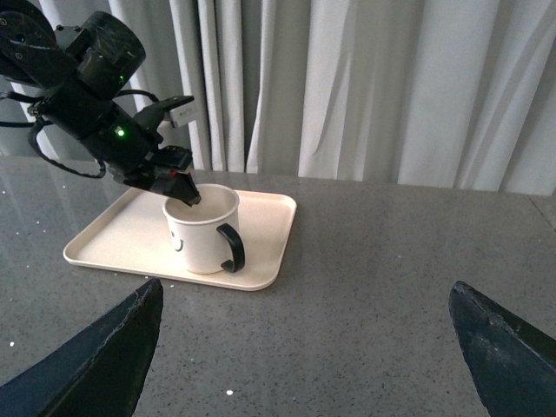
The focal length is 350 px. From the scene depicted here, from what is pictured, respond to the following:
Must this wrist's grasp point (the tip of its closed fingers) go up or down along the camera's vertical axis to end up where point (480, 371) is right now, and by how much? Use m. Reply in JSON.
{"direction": "down", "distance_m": 0.017}

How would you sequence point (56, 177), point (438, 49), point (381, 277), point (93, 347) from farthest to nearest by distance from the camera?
1. point (56, 177)
2. point (438, 49)
3. point (381, 277)
4. point (93, 347)

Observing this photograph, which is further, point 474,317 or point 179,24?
point 179,24

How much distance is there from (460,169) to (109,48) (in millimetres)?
569

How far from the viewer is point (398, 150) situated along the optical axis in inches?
25.01

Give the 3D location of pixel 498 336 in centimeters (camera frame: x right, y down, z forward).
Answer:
(5.1, 2.9, 8.0)

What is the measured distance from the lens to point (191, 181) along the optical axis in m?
0.422

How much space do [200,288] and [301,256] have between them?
142 mm

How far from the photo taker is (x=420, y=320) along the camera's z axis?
386 millimetres

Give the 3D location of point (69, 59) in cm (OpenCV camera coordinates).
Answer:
(-18.3, -13.4, 29.9)

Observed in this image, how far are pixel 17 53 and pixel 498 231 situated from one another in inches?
24.39

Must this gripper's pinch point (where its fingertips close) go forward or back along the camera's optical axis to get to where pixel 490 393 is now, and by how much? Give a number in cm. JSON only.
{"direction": "back", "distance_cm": 1.7}

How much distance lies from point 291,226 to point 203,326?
217mm

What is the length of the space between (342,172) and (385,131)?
106mm

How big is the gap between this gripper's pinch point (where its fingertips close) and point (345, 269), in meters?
0.368

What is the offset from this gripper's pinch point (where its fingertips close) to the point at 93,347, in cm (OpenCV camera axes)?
(-4.5, 0.5, -3.1)

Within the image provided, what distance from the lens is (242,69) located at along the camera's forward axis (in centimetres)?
59.1

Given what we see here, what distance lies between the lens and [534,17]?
45.0cm

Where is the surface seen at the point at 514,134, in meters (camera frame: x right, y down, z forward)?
(0.377, -0.125, 0.547)

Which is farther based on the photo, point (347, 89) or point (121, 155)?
point (347, 89)

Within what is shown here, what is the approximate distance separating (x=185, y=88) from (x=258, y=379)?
19.70 inches

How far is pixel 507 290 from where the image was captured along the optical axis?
16.64 inches

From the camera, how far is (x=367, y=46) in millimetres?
523

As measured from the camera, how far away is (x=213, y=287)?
0.428 metres

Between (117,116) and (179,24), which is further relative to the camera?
(179,24)

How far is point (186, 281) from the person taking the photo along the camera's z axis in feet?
1.431

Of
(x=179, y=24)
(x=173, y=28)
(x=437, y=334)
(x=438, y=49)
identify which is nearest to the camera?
(x=437, y=334)
